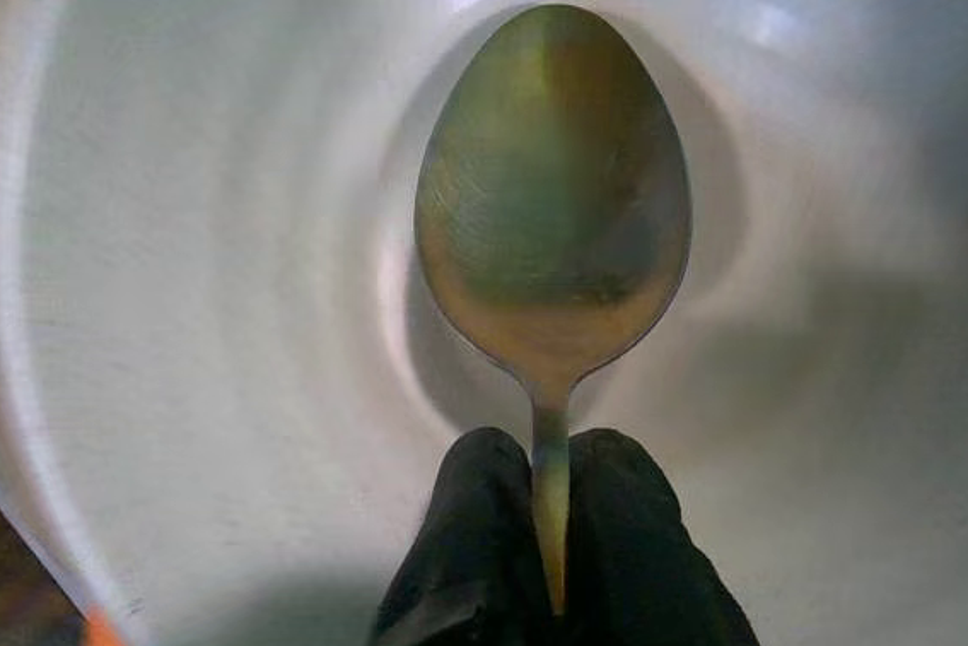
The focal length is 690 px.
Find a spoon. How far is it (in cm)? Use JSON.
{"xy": [552, 202], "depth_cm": 10.9}
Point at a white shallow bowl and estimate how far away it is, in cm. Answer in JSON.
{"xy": [234, 392], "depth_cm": 12.9}
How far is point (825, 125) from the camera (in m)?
0.11
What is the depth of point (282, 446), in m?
0.13
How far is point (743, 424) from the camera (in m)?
0.12
